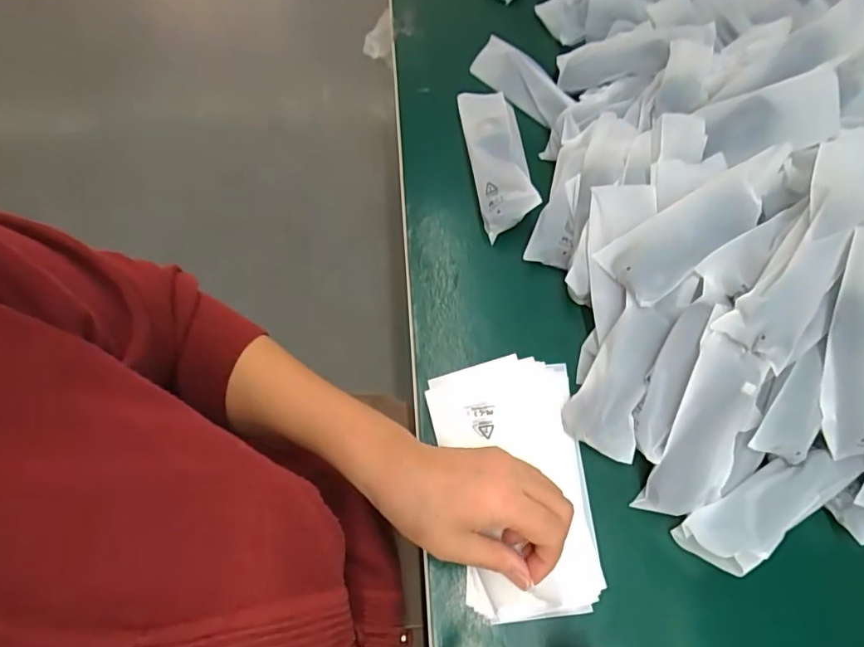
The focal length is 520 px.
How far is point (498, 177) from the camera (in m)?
0.441
